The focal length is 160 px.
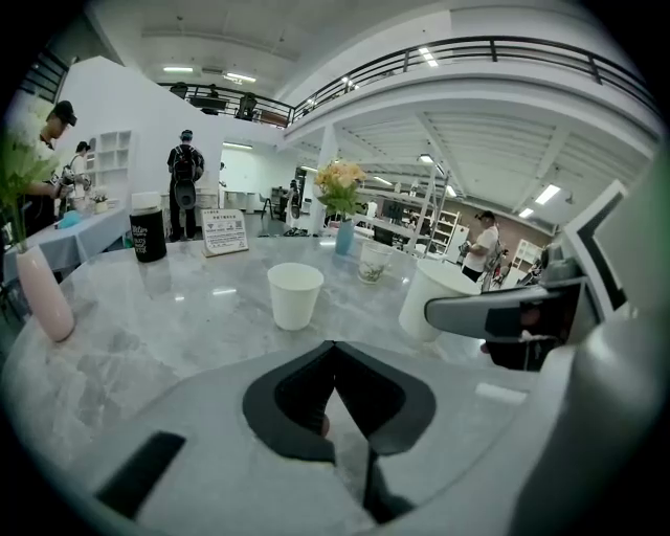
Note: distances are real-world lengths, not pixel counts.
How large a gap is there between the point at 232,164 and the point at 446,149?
17.986 ft

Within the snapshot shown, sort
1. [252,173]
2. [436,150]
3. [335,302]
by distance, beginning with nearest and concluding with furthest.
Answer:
1. [335,302]
2. [436,150]
3. [252,173]

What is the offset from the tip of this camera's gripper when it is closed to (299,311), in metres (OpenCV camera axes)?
(-0.053, 0.009, 0.083)

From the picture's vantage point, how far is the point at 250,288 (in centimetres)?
27.0

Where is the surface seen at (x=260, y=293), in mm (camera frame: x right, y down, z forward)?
(-133, 55, 263)

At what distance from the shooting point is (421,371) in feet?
0.20

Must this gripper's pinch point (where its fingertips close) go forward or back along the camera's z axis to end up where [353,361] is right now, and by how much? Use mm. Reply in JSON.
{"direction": "back", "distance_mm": 30}

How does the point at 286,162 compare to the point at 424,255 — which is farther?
the point at 286,162

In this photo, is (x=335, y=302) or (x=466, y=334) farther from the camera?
(x=335, y=302)

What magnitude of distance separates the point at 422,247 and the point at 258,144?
201.71 inches

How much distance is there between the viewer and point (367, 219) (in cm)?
239.2

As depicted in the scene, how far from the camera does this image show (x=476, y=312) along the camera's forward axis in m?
0.09

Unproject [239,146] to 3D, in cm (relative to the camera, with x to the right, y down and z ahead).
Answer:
(-275.2, -336.7, 351.0)

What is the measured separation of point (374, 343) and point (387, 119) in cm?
334.0

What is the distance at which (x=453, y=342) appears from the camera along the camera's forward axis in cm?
22.6

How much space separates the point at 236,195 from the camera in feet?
13.32

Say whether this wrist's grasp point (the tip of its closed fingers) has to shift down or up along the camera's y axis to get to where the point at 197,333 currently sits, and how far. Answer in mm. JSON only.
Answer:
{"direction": "down", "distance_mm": 37}

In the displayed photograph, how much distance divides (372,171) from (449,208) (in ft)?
12.82

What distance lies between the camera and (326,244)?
0.62 meters

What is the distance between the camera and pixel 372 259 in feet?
1.16

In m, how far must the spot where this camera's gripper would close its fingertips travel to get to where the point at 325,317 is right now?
0.14

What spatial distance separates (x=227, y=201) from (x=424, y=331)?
5369 mm

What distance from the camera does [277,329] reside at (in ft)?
0.66

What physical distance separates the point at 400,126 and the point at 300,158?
3482 mm

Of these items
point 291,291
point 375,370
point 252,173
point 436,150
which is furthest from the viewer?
point 252,173

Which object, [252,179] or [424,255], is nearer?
[424,255]

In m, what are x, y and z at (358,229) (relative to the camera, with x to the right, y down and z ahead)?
(0.554, -0.780, 3.640)
